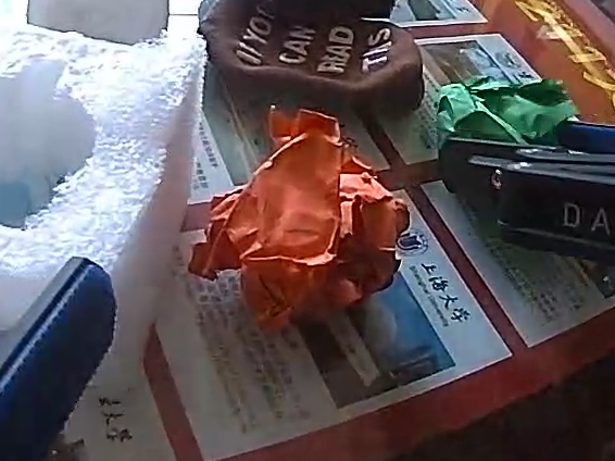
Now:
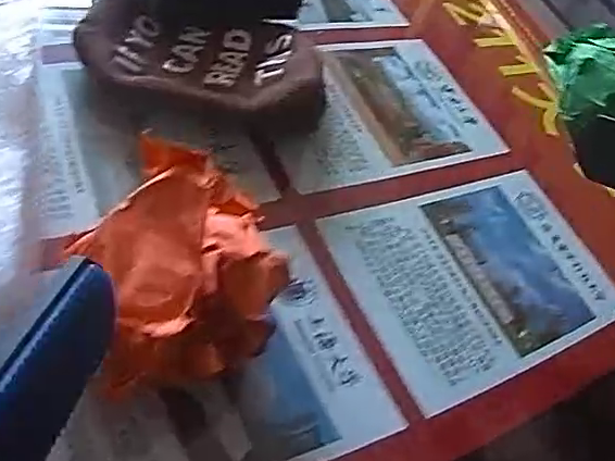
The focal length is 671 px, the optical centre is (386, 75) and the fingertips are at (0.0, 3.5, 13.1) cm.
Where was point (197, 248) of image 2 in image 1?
[334, 196]
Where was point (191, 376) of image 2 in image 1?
[332, 307]
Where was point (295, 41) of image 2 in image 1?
[393, 34]
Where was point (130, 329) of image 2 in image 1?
[287, 263]
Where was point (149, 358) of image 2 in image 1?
[303, 286]
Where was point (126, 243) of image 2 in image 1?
[274, 194]
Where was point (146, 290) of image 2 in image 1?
[294, 233]
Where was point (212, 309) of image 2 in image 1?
[349, 247]
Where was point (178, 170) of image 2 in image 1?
[312, 132]
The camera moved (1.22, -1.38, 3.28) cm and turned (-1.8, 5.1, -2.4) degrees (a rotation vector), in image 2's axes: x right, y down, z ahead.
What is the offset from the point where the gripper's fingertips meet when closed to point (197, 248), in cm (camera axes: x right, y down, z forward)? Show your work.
Same point in image 1: (334, 196)
Lens distortion: too large to triangulate
Depth by eye ≈ 14.1 cm
Right of the camera ≈ -4.2 cm
Down from the camera ≈ 3.8 cm
From the fingertips = (right, down, depth) − fingertips = (-4.2, 3.8, 14.1) − (0.0, 3.5, 13.1) = (-4.2, 0.3, 1.0) cm
If I closed now, would that point be between the fingertips? maybe
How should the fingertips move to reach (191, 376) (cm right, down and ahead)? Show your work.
Same point in image 1: (332, 307)
Lens distortion: too large to triangulate
Depth by eye ≈ 13.1 cm
Right of the camera ≈ -4.2 cm
Down from the camera ≈ 6.6 cm
From the fingertips = (right, down, depth) − fingertips = (-4.2, 6.6, 13.1) − (0.0, 3.5, 13.1) = (-4.2, 3.1, 0.0) cm
If I closed now, would that point be between the fingertips? no
